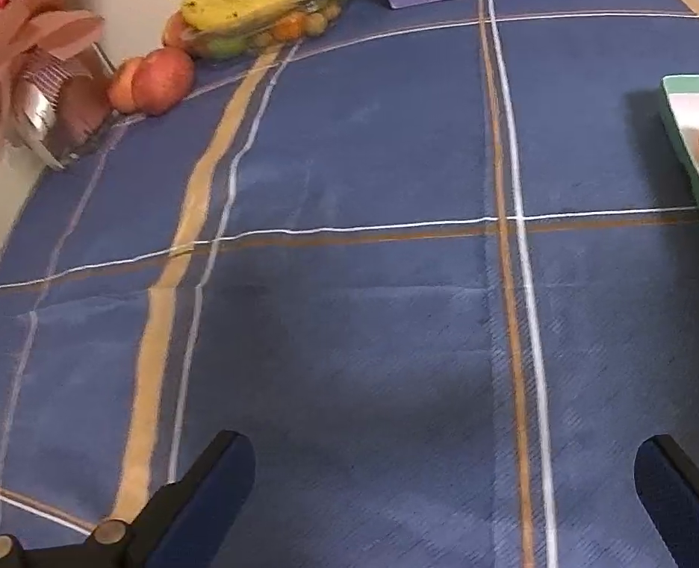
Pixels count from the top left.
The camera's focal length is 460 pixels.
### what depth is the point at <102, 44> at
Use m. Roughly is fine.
I'd say 0.55 m.

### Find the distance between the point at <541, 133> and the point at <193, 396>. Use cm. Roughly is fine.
Roughly 26 cm in a straight line.

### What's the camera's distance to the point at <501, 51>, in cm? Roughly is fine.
Somewhere near 31 cm.

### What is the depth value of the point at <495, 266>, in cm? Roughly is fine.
Maybe 22 cm.

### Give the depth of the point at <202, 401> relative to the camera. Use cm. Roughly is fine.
25 cm, roughly.

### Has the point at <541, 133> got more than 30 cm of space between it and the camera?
No.

